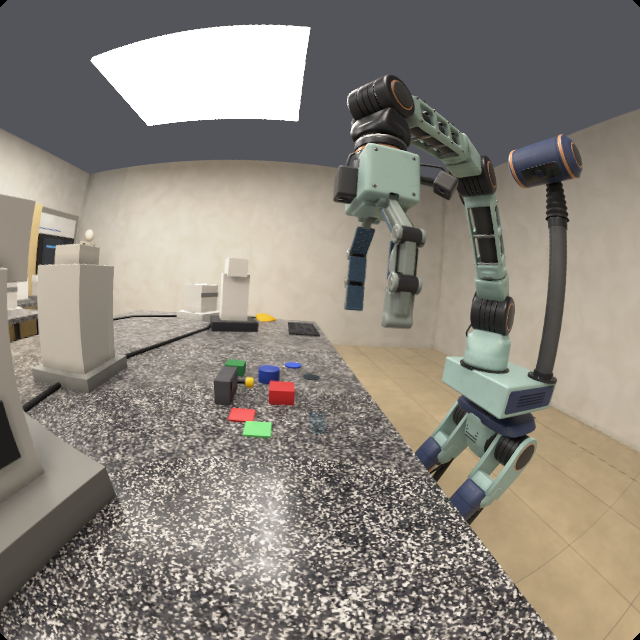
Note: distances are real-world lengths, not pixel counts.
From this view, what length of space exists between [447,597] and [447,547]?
0.327 feet

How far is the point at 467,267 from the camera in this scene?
4.539 meters

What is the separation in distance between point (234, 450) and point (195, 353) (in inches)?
32.60

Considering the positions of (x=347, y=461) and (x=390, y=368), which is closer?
(x=347, y=461)

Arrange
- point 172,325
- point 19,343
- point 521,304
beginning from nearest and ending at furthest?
point 19,343 → point 172,325 → point 521,304

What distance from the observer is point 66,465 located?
0.256 metres

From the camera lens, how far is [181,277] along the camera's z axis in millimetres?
4782

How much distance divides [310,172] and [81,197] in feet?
17.620

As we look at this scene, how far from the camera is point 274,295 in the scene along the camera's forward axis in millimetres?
5074

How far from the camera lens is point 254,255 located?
193.62 inches

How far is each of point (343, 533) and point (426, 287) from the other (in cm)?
567.9

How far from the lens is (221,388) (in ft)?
2.436

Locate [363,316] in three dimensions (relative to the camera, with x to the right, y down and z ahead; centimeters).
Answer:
(87.1, -7.0, 535.4)

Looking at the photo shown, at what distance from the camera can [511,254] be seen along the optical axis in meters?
3.364

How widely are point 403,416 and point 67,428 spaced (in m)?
2.517

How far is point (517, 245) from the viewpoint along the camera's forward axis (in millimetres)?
3219

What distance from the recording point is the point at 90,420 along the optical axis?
49.4 centimetres

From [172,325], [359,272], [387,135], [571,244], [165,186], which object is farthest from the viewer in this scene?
[165,186]

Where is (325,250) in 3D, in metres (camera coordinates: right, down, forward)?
(0.106, -1.338, 5.075)

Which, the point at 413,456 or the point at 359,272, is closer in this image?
the point at 359,272

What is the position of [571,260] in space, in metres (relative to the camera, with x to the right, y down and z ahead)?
(3.106, -0.735, 2.241)

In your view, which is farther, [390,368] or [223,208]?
[223,208]

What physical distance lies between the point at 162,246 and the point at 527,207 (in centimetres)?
646.8
